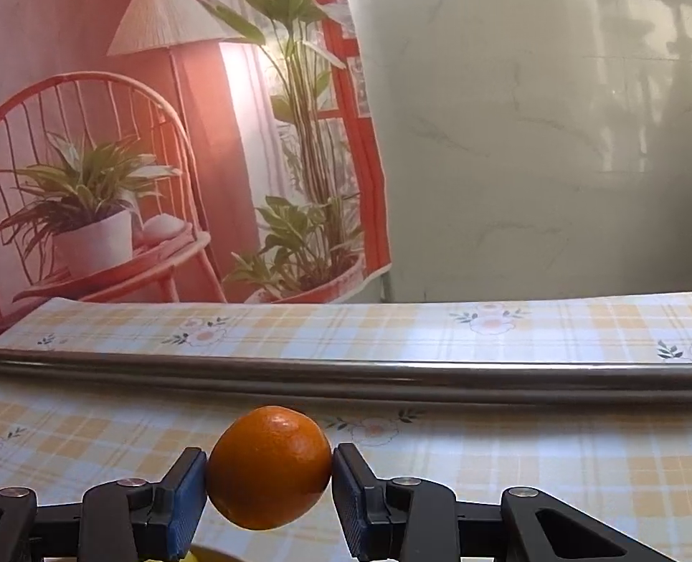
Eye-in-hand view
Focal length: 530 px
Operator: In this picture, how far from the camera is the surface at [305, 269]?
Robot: 115.7 cm
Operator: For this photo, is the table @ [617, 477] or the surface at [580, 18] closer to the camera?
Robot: the table @ [617, 477]
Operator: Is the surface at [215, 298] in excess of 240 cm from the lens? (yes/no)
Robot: no
